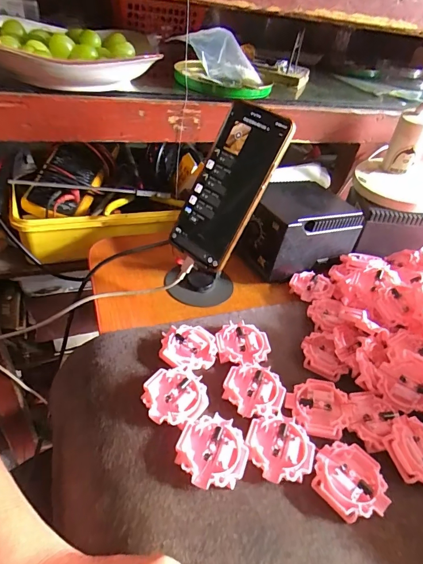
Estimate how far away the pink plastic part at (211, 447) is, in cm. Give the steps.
Edges: (206, 415), (206, 490)
True size across the view ≈ 5.8 cm
Apparent size = 490 - 415 = 75 px
Focal length ≈ 370 px
Depth = focal length × true size / apparent size = 370 × 5.8 / 75 = 28.6 cm
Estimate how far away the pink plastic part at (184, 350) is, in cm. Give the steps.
Edges: (159, 351), (217, 351)
True size across the view ≈ 5.6 cm
Apparent size = 217 - 159 = 58 px
Depth = focal length × true size / apparent size = 370 × 5.6 / 58 = 35.7 cm
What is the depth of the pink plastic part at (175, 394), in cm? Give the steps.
Edges: (140, 398), (208, 398)
True size across the view ≈ 5.8 cm
Apparent size = 208 - 140 = 68 px
Depth = focal length × true size / apparent size = 370 × 5.8 / 68 = 31.6 cm
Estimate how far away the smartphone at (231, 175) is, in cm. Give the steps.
Edges: (269, 110), (194, 261)
True size across the view ≈ 17.4 cm
Apparent size = √((269 - 194)² + (261 - 110)²) = 169 px
Depth = focal length × true size / apparent size = 370 × 17.4 / 169 = 38.1 cm
